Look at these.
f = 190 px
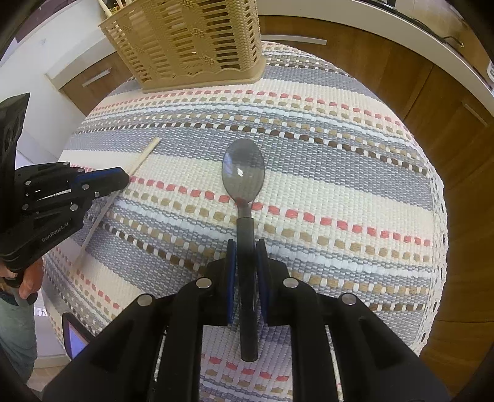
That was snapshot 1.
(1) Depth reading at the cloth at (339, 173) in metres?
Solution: 0.141 meters
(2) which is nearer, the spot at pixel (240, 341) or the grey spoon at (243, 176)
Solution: The spot at pixel (240, 341)
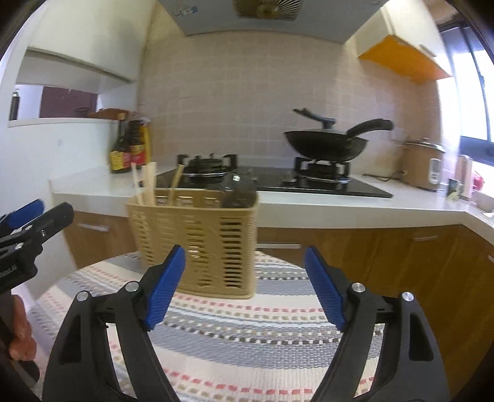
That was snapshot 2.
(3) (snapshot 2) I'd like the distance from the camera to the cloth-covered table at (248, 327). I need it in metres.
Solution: 0.209 meters
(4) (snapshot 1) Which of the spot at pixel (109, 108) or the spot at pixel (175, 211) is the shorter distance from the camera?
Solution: The spot at pixel (175, 211)
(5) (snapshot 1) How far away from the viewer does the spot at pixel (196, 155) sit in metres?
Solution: 0.167 meters
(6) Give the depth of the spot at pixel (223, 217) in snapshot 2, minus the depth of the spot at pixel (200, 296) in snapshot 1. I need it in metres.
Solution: 0.144 meters
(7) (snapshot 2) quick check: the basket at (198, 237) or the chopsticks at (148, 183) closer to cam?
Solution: The basket
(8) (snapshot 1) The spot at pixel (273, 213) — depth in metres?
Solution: 0.138 meters
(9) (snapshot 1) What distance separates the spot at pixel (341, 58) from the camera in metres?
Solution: 0.235 meters
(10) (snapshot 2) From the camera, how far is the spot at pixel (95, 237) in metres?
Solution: 0.424 meters
